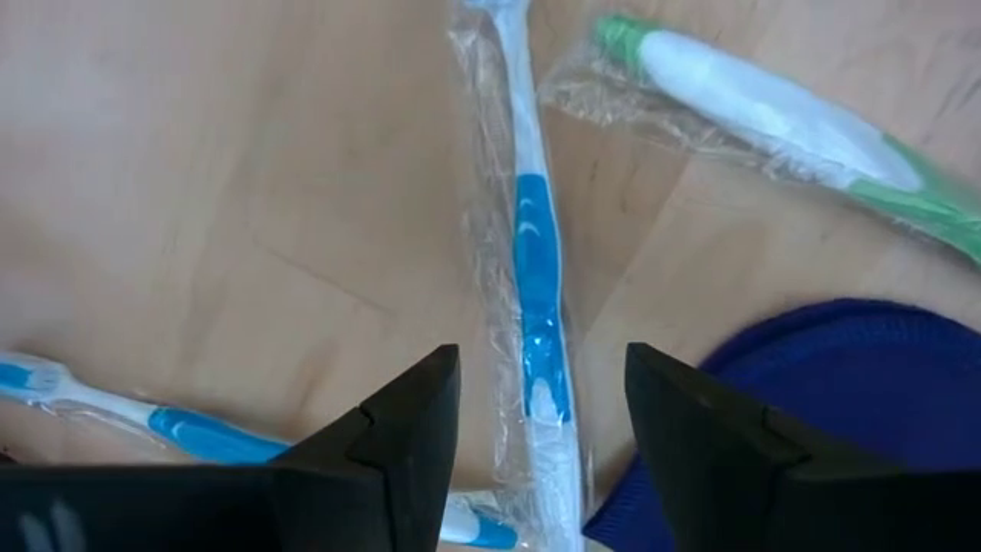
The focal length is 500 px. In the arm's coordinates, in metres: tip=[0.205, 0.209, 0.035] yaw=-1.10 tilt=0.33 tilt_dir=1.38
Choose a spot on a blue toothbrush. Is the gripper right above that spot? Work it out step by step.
Blue toothbrush: pixel (529, 292)
Where the gripper would land: (550, 343)
Gap right in the picture ~ -0.005 m
Gap up in the picture ~ 0.013 m
Picture right, in the arm's axes = (cos(yaw), sin(yaw)) = (cos(-1.10), sin(-1.10)) = (0.454, -0.891)
Picture up, in the arm's axes = (-sin(yaw), cos(yaw)) = (0.891, 0.454)
Move = gap right * picture right + gap up * picture up = -0.005 * (0.454, -0.891) + 0.013 * (0.891, 0.454) = (0.009, 0.010) m
New position = tip + move = (0.205, 0.209) + (0.009, 0.010) = (0.214, 0.219) m
Length of the move = sqrt(0.009**2 + 0.010**2) = 0.013 m
Lined up (within 0.02 m)? 0.013 < 0.02, so yes
